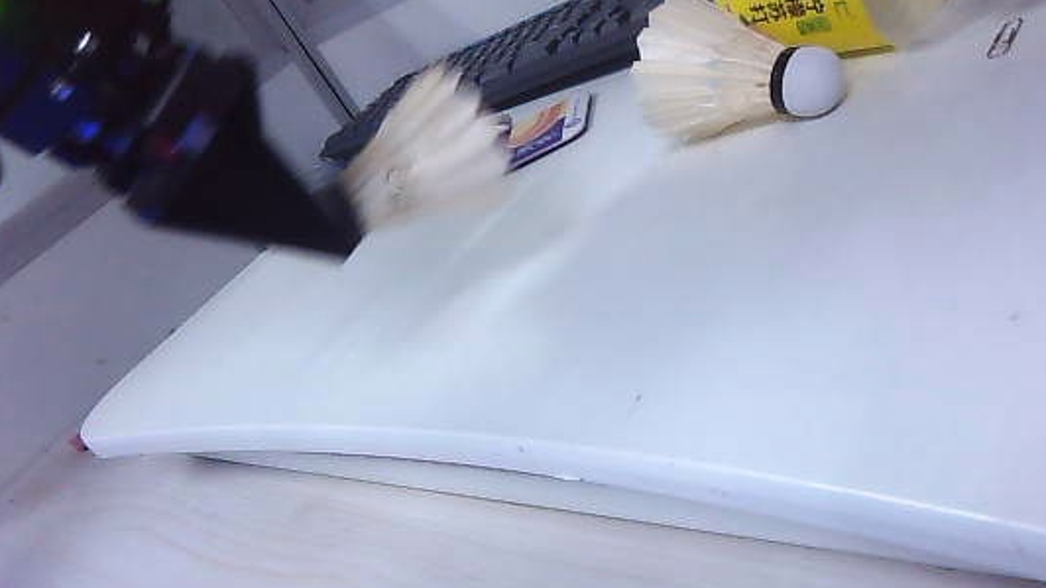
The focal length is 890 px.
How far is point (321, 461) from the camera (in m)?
0.45
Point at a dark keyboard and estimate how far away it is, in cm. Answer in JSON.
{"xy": [577, 42], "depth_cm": 57.3}
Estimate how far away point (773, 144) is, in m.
0.38
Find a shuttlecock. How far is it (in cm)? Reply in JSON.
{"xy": [708, 75], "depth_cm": 38.1}
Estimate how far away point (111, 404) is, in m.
0.58
